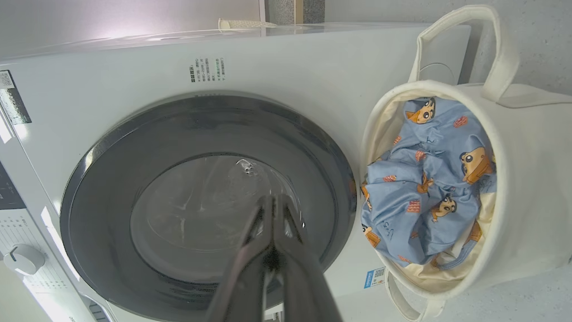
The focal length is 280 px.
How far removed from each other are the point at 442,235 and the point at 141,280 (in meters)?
0.511

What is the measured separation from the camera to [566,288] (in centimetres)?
41.0

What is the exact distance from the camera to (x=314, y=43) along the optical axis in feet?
1.314

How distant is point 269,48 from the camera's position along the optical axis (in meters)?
0.385

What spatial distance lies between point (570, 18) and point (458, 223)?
31.5cm

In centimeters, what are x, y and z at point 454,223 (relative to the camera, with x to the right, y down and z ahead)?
(22.6, 8.4, 37.6)

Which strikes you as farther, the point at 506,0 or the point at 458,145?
the point at 506,0

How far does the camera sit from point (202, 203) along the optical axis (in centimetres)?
51.6

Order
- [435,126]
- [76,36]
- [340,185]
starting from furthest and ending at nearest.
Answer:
1. [76,36]
2. [340,185]
3. [435,126]

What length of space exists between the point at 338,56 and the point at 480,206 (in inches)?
11.25

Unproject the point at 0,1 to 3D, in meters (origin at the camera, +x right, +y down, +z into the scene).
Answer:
(-1.079, -0.606, 0.941)

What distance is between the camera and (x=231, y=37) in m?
0.377

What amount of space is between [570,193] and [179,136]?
463mm

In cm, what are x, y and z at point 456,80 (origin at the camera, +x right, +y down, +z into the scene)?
(31.3, -14.8, 51.7)

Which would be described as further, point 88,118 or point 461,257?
point 461,257

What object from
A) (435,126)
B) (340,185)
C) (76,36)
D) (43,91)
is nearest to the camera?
(43,91)

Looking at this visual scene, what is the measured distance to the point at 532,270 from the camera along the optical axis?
14.17 inches

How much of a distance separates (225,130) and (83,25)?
1.140 meters

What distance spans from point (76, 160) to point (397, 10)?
73.4 centimetres

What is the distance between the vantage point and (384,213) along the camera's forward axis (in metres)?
0.441

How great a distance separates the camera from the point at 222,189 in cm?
51.3

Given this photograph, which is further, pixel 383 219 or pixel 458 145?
pixel 383 219

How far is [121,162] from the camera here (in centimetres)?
36.3
